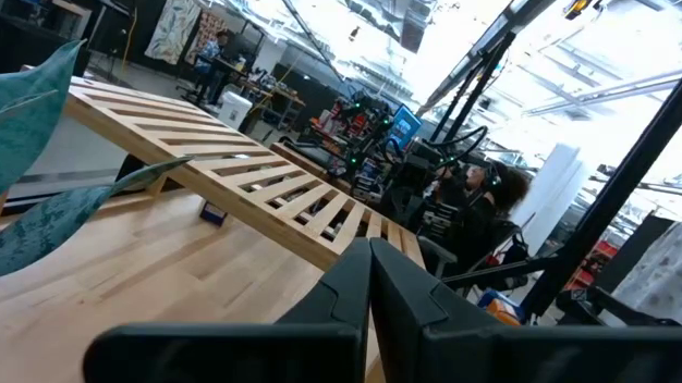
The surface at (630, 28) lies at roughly 3.02 meters from the camera.
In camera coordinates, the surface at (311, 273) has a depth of 0.63 meters.
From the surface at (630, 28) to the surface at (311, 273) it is 3.82 meters.
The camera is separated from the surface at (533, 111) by 4.39 meters.
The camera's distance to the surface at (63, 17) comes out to 3.11 meters.
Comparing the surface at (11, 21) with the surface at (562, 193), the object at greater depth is the surface at (562, 193).
